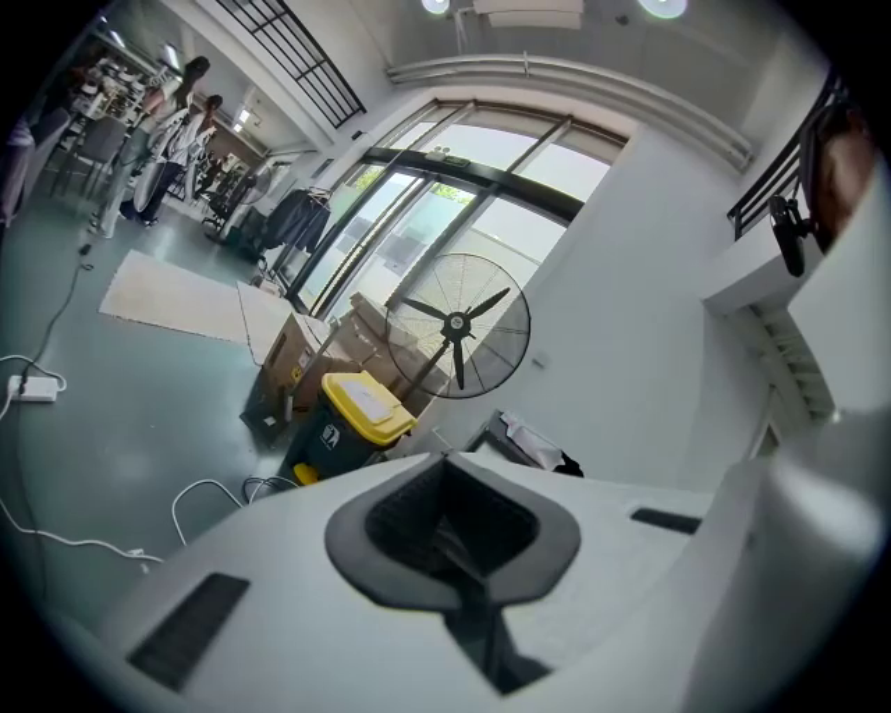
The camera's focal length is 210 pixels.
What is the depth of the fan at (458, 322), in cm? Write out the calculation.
Physical span ≈ 79.4 cm
Edge pixels: (457, 253), (460, 397)
Apparent span = √((460 - 457)² + (397 - 253)²) = 144 px
Depth = focal length × physical span / apparent span = 210 × 79.4 / 144 = 115.8 cm
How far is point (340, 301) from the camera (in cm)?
230.1
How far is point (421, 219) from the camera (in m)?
2.164
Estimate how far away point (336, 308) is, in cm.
230.2
